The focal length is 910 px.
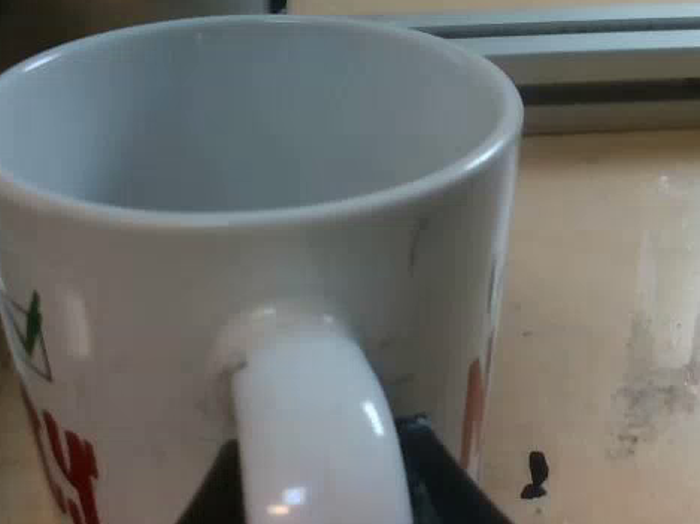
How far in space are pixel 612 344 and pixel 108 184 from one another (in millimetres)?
141

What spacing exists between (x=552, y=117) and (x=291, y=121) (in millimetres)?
158

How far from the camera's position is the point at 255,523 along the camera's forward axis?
85 millimetres

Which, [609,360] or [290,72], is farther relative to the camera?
[609,360]

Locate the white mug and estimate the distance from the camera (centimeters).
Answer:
(241, 218), 10.4 centimeters

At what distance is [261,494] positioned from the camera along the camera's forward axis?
8.6 cm

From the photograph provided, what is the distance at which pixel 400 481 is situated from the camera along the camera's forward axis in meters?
0.090

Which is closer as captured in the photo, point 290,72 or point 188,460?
point 188,460

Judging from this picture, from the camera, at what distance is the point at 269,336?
0.105 metres

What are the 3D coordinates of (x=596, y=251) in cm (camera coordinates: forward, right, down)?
(26.8, 7.1, -0.3)

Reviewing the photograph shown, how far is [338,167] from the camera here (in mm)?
170

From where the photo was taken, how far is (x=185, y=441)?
0.118m

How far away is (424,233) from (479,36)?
202 millimetres

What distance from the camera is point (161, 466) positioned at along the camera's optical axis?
0.123 meters

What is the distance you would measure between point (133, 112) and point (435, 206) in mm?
72

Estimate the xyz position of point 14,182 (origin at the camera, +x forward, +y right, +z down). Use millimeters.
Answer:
(114, -42, -10)

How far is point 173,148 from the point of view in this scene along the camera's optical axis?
0.169m

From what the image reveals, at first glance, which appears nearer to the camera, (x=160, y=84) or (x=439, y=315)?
(x=439, y=315)
